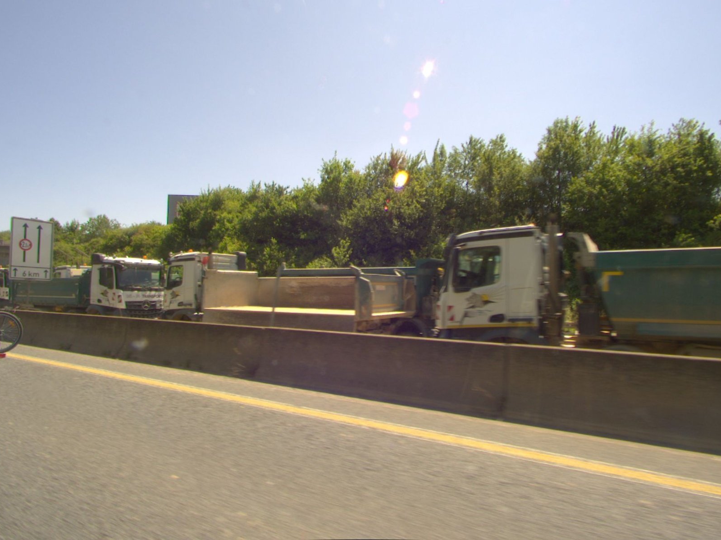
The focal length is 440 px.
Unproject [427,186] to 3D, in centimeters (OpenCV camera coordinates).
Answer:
(524, -624, 3472)

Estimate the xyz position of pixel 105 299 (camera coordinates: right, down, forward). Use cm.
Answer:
(-992, 111, 1723)

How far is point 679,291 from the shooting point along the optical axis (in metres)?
6.57

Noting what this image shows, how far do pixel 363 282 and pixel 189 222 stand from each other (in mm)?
51213

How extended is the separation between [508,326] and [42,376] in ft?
26.1

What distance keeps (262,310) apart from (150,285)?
7.39 metres

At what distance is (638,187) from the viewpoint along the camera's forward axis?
26.7 meters

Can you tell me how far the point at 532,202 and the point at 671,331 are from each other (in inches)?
1203

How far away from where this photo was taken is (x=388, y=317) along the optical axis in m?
11.6

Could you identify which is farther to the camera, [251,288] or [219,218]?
[219,218]

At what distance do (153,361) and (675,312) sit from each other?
9.08 m

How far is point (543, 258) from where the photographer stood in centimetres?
801

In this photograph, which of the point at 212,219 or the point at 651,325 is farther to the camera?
the point at 212,219

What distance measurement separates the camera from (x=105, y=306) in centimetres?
1737

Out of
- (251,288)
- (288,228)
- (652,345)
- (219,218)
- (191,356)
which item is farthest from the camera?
(219,218)

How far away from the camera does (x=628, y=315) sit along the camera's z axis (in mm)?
6908

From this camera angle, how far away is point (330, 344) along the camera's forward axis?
664cm

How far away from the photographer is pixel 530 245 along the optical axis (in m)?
7.76

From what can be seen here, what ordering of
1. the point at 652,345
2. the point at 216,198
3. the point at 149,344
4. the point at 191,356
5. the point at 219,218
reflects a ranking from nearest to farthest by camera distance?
the point at 652,345
the point at 191,356
the point at 149,344
the point at 219,218
the point at 216,198

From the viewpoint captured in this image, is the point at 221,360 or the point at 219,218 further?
the point at 219,218

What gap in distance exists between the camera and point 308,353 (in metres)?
6.81

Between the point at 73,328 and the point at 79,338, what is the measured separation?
551 mm

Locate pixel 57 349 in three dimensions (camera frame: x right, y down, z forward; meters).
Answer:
(-6.97, 1.76, 10.15)
